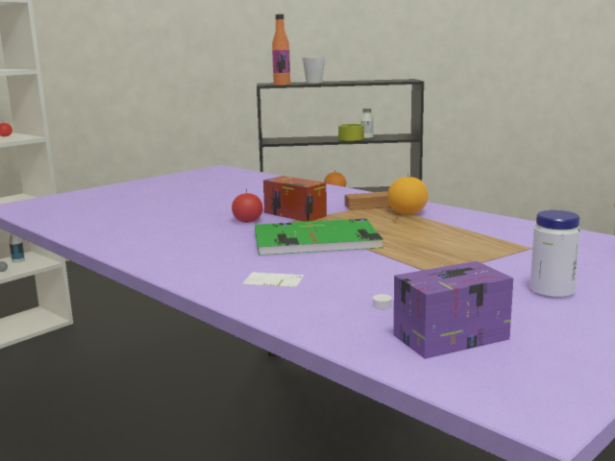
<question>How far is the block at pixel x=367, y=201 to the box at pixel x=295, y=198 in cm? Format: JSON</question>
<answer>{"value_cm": 17.6}</answer>
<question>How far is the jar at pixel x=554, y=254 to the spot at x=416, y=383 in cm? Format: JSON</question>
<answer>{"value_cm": 32.9}</answer>
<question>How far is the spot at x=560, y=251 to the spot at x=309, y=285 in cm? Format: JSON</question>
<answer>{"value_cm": 36.3}</answer>
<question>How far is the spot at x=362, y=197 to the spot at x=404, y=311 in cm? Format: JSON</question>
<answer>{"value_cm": 67.5}</answer>
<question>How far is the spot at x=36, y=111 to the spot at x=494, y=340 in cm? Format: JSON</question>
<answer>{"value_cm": 234.8}</answer>
